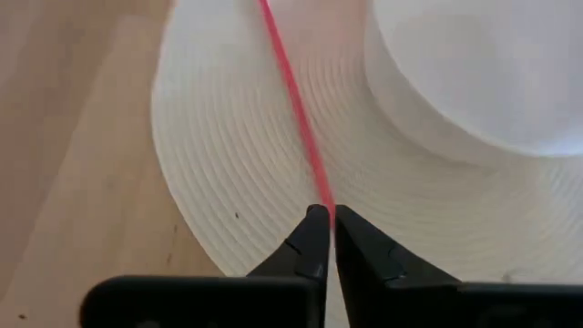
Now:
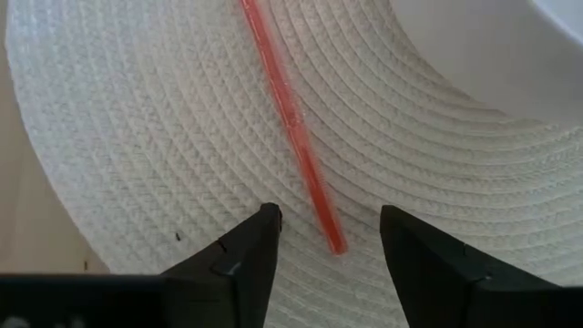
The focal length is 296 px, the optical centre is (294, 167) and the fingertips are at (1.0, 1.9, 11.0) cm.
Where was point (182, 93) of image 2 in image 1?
[247, 128]
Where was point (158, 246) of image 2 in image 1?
[225, 221]
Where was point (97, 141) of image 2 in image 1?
[194, 154]
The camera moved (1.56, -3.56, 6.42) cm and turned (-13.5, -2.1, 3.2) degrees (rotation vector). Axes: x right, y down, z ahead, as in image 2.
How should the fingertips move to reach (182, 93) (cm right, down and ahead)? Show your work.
Match in image 1: (247, 128)
Lens distortion: small
With the camera's turn undone = (247, 128) rotated by (13.5, 2.1, -3.2) degrees = (251, 56)
Disparity in x = 251 - 182 = 69 px
Pixels from centre = 251 - 294 = -43 px
Depth = (focal length * move right - pixels from centre * move ahead) / disparity = (296 * 1.56 - (-43) * 6.42) / 69 = (461.76 - (-276.06)) / 69 = 737.82 / 69 = 10.7 cm
Right of the camera = (x - centre x) * depth / focal length = (182 - 294) * 10.7 / 296 = -4.0 cm
Down from the camera = (y - centre y) * depth / focal length = (93 - 167) * 10.7 / 296 = -2.7 cm
Offset = (right, down, depth) - fingertips = (-4.0, -2.7, 10.7) - (1.0, 1.9, 11.0) = (-5.0, -4.6, -0.3) cm
If I closed now, would that point be between the fingertips? no
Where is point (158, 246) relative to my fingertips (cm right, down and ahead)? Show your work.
Match in image 1: (225, 221)
Lens distortion: small
With the camera's turn undone = (225, 221) rotated by (13.5, 2.1, -3.2) degrees = (239, 154)
Disparity in y = 154 - 246 = -92 px
Pixels from centre = 154 - 167 = -13 px
Depth = (focal length * move down - pixels from centre * move ahead) / disparity = (296 * (-3.56) - (-13) * 6.42) / (-92) = (-1053.76 - (-83.46)) / (-92) = -970.3 / (-92) = 10.5 cm
Right of the camera = (x - centre x) * depth / focal length = (158 - 294) * 10.5 / 296 = -4.8 cm
Down from the camera = (y - centre y) * depth / focal length = (246 - 167) * 10.5 / 296 = 2.8 cm
Offset = (right, down, depth) - fingertips = (-4.8, 2.8, 10.5) - (1.0, 1.9, 11.0) = (-5.8, 0.9, -0.5) cm
If I closed now, would that point be between the fingertips? no
